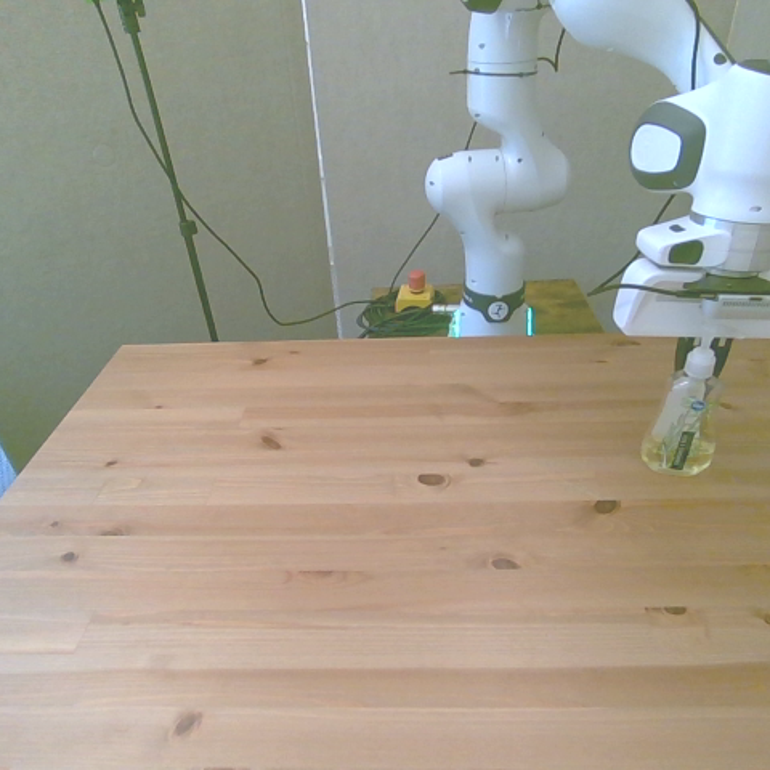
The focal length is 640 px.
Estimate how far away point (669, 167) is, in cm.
61.8
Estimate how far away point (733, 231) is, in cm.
58.6
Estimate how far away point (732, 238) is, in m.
0.588
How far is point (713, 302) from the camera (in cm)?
63.9
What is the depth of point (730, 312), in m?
0.644
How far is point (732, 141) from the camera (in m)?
0.565
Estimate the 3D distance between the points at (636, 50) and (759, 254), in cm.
31.5
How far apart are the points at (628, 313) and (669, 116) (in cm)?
19.2
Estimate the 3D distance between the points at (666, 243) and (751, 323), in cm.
13.6
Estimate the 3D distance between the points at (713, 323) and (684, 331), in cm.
2.9
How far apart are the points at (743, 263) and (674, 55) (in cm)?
29.7
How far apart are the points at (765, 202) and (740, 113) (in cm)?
8.2
